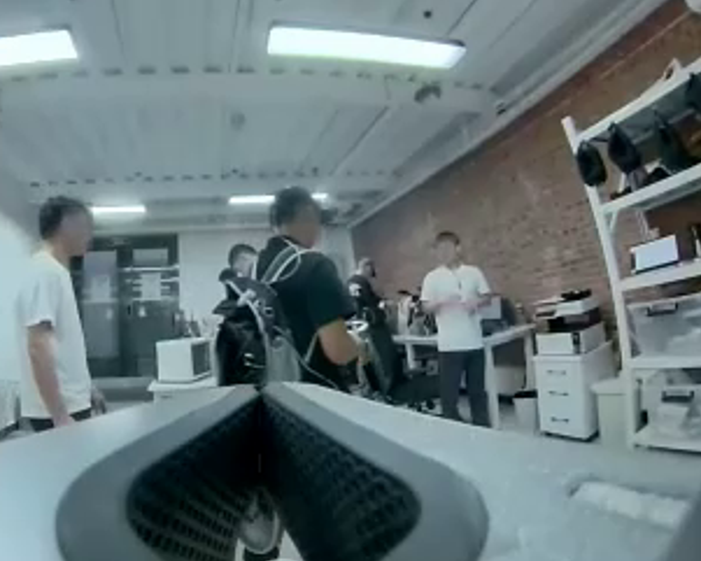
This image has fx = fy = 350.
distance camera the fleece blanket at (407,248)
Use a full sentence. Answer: I don't see the fleece blanket anywhere in the frame.
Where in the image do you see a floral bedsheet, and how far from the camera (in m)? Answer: I can't see the floral bedsheet here.
Does the surface at (494,329) fall at a range of less than 5 m from the camera? True or false? Answer: true
From where this photo was taken, how far away is the surface at (450,375)? Use a full sentence. Answer: Measured from the camera, the surface at (450,375) is 2.71 m away.
how much deeper in the frame is the surface at (194,282) than the brick wall at (543,192)
Use a full sentence. Answer: Behind the brick wall at (543,192), at a greater camera distance, sits the surface at (194,282), by 1.82 m.
